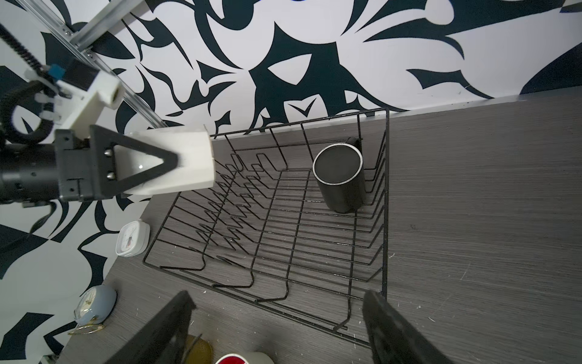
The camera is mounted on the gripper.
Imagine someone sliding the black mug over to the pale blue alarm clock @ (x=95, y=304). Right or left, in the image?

left

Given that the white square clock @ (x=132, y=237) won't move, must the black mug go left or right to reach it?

left

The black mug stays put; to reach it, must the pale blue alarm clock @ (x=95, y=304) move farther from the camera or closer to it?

closer

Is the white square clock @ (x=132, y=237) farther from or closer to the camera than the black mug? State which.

farther

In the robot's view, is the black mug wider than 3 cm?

yes

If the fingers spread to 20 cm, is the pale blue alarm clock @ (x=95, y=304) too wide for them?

no

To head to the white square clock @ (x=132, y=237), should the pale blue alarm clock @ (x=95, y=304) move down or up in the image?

up

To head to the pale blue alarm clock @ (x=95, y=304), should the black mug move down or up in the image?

down

